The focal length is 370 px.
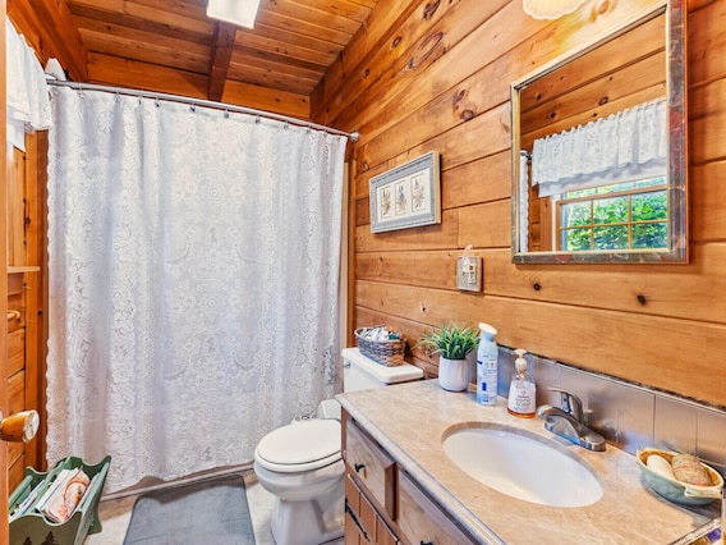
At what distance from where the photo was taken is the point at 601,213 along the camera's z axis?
2.99ft

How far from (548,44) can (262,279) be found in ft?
5.58

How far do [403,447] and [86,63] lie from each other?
116 inches

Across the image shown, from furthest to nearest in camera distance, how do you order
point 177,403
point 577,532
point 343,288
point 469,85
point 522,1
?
point 343,288 > point 177,403 > point 469,85 > point 522,1 > point 577,532

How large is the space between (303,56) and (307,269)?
4.63ft

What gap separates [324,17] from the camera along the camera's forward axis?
2.09 metres

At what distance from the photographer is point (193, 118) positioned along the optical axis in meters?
2.01

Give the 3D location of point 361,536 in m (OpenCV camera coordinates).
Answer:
(0.00, 0.79, 1.13)

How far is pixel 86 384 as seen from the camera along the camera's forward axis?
1.87 m

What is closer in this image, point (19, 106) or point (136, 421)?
point (19, 106)

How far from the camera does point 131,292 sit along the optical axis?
1.89 m

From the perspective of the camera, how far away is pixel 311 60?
8.28 feet

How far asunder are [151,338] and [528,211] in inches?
73.4

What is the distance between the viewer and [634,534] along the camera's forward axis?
1.96 ft

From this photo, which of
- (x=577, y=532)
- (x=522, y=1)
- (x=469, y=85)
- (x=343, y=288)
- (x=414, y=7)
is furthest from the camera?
(x=343, y=288)

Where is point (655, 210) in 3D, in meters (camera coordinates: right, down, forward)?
(0.64, -0.14, 0.80)

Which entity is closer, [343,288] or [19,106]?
[19,106]

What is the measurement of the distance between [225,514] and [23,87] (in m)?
1.97

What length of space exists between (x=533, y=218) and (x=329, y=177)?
148 cm

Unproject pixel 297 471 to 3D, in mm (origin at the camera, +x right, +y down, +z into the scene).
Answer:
(-257, 788, 1497)

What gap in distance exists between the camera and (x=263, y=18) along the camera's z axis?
2.10m

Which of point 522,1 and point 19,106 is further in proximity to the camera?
point 19,106

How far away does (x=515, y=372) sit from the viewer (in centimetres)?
113
